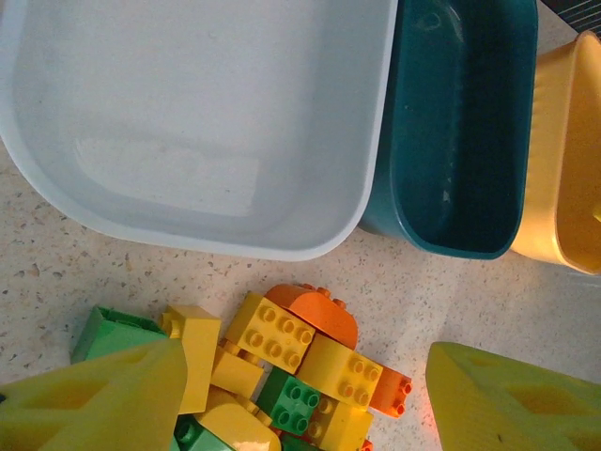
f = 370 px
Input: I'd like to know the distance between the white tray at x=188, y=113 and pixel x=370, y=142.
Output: 10.4 cm.
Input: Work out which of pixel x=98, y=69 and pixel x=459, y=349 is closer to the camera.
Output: Pixel x=459, y=349.
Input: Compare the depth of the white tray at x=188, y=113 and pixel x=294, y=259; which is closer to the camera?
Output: Pixel x=294, y=259.
